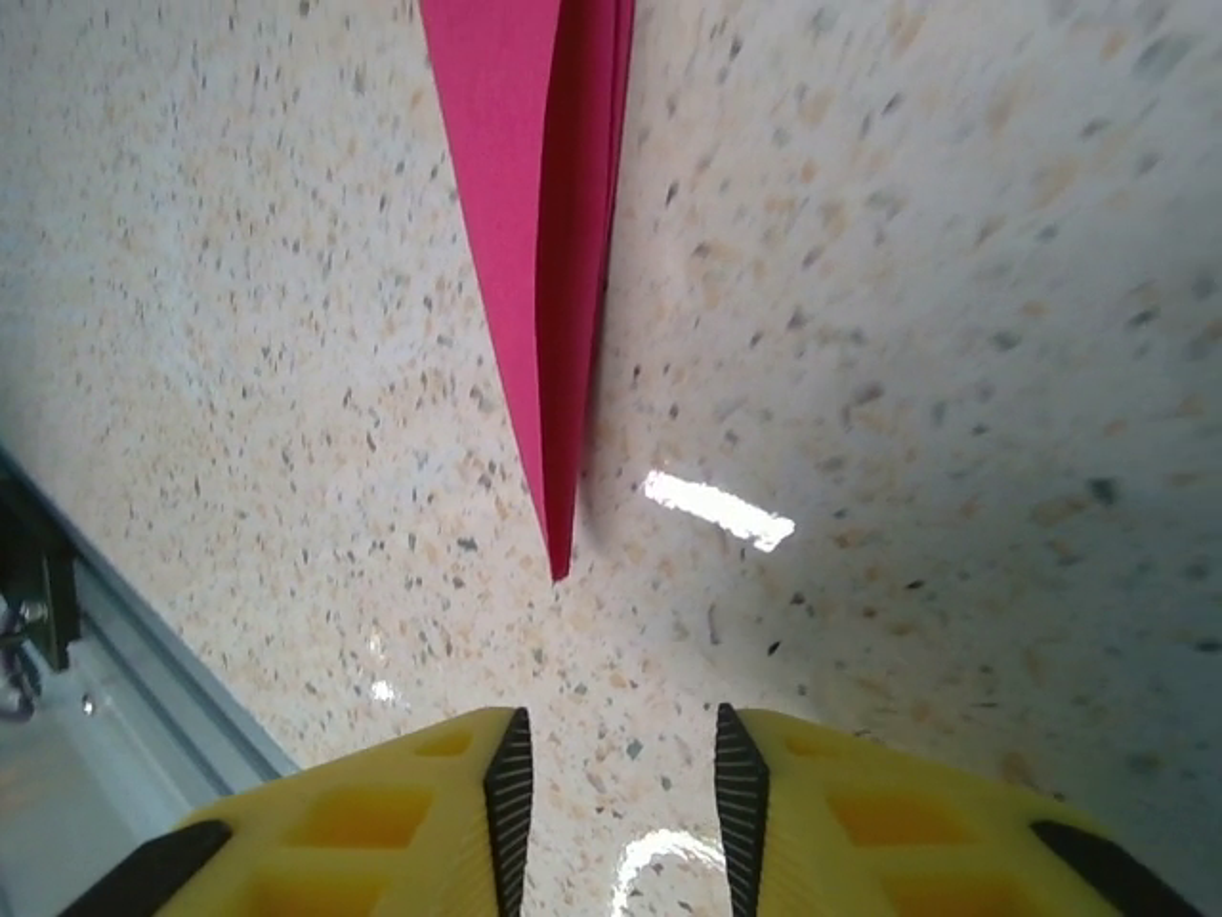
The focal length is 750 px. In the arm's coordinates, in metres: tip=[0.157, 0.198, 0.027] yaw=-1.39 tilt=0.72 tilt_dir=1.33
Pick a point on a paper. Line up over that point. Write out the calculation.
Paper: pixel (527, 71)
Where the gripper would land: (718, 679)
Error right in the picture ~ -0.030 m
Error up in the picture ~ 0.088 m
Picture right, in the arm's axes = (cos(yaw), sin(yaw)) = (cos(-1.39), sin(-1.39)) = (0.180, -0.984)
Picture up, in the arm's axes = (-sin(yaw), cos(yaw)) = (0.984, 0.180)
Move = error right * picture right + error up * picture up = -0.030 * (0.180, -0.984) + 0.088 * (0.984, 0.180) = (0.081, 0.045) m
New position = tip + move = (0.157, 0.198) + (0.081, 0.045) = (0.238, 0.243) m
Length of the move = sqrt(0.081**2 + 0.045**2) = 0.093 m
Lined up already (within 0.02 m)? 0.093 >= 0.02, so no
